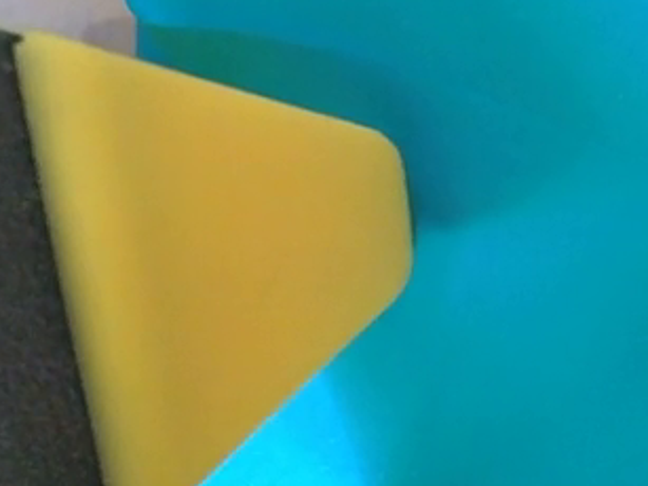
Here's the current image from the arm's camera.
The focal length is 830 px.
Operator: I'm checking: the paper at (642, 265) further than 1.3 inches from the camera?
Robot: yep
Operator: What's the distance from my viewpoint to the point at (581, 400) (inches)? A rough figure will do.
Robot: 3 inches.
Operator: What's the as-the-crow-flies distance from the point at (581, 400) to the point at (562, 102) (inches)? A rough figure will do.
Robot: Roughly 1 inch.
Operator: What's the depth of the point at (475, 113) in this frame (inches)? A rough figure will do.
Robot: Estimated at 3 inches.
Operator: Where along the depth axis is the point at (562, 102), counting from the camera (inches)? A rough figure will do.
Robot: It's about 3 inches away.
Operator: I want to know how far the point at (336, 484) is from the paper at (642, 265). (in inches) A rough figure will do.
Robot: Best guess: 2 inches.
